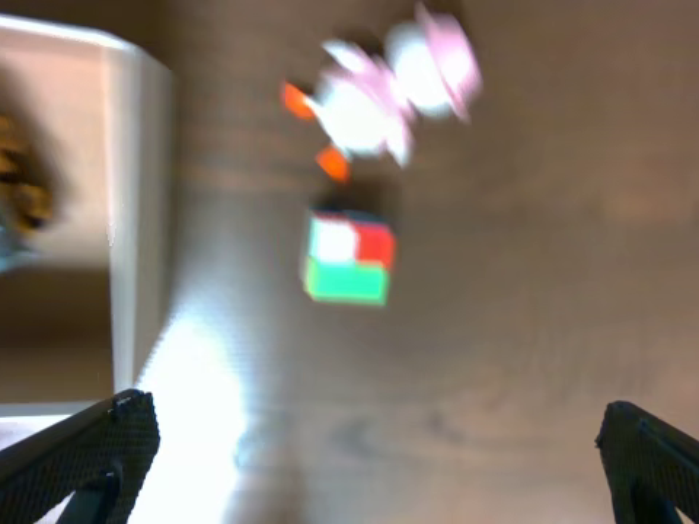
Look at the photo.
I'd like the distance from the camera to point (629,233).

roughly 15.6in

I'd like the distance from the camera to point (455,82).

roughly 11.4in

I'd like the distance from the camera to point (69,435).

roughly 3.0in

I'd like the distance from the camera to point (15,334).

roughly 13.0in

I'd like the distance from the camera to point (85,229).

roughly 12.7in

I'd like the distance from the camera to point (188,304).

roughly 13.7in

